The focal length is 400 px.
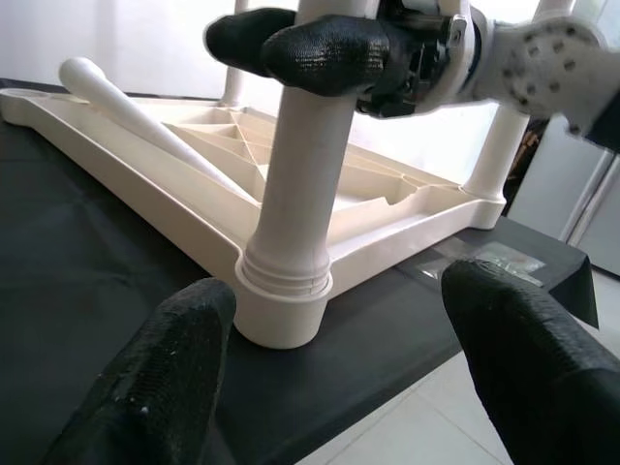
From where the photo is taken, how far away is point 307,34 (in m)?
0.132

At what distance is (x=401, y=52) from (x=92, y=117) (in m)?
0.400

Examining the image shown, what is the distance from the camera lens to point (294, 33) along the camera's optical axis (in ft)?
0.429

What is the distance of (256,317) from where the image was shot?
21.4cm

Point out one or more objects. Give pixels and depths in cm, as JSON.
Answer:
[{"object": "loose leg", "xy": [144, 122], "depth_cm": 39.8}]

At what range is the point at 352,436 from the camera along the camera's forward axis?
19.0 cm

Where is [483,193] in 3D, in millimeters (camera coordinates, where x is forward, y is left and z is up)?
(456, -198, 45)

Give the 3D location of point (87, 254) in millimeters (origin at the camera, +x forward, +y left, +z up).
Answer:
(264, 151, -15)

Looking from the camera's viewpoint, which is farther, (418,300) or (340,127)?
(418,300)

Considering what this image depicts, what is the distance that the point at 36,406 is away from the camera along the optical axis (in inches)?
6.42

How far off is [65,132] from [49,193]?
0.311ft

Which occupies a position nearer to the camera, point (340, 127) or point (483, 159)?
point (340, 127)

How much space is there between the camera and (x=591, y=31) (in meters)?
0.215

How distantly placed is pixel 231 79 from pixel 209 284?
623mm

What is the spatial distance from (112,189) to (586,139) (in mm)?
352

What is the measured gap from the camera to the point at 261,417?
18.3 cm

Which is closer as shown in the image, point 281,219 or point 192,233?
point 281,219

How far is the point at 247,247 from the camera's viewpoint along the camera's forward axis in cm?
21.6
